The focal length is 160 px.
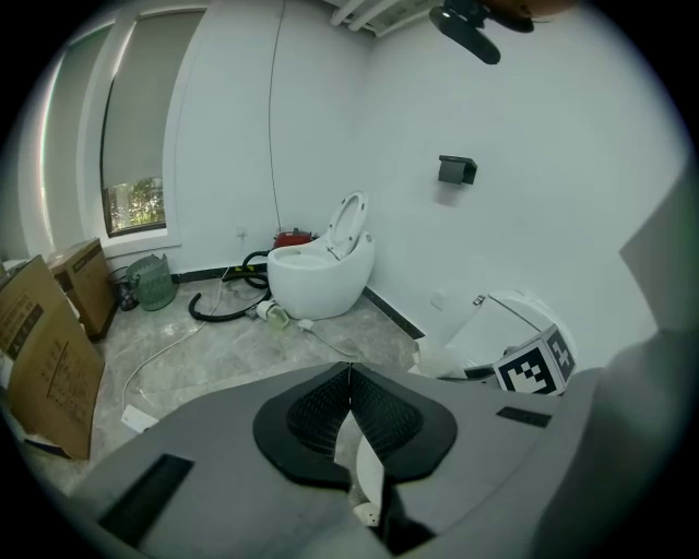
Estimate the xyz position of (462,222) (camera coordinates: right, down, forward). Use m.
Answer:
(0.593, -0.297, 0.743)

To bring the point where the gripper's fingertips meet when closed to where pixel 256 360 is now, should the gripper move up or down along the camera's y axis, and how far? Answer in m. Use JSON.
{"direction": "down", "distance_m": 0.371}

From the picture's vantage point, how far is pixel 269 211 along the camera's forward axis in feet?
4.170

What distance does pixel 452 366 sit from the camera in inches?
9.25

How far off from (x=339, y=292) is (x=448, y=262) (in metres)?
0.658

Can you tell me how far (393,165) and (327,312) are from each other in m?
1.134

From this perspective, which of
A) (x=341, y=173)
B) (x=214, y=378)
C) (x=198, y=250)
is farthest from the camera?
(x=341, y=173)

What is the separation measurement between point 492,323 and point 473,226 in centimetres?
51.6

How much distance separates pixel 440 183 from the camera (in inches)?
31.11

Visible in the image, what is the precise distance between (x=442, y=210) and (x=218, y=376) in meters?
1.446

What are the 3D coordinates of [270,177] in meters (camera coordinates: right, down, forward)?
(-0.653, -0.828, 1.140)

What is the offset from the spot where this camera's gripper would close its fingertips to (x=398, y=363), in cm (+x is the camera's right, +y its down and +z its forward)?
(27.5, 44.9, 77.7)

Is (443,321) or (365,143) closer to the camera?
(443,321)

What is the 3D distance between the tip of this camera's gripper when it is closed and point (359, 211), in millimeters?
868

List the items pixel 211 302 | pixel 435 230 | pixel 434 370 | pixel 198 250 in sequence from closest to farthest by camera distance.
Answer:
pixel 434 370
pixel 435 230
pixel 211 302
pixel 198 250

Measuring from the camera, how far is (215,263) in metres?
1.201

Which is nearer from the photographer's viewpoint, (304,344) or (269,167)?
(304,344)

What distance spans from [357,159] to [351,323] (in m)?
1.393

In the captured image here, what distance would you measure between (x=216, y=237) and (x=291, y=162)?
2.890 ft

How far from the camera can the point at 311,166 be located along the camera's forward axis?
4.112 ft

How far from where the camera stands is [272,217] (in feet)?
4.309

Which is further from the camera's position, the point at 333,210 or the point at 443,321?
the point at 333,210

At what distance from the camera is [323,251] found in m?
1.133

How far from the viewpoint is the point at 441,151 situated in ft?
2.389

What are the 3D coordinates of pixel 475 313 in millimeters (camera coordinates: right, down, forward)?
(442, 126, 490)

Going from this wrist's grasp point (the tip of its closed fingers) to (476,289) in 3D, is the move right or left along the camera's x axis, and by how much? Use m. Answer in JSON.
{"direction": "right", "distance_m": 0.653}

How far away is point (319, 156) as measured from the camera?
1235 mm
